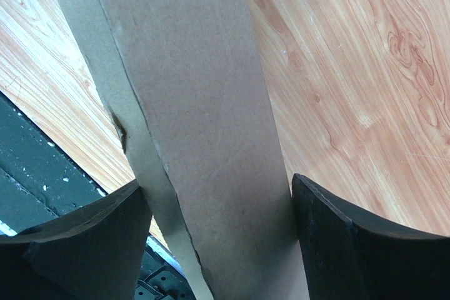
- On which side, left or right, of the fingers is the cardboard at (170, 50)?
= left
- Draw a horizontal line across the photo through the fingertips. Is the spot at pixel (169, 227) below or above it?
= below
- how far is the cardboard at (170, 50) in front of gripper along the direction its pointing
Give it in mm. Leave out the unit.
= 6
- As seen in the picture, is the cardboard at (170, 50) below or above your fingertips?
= above
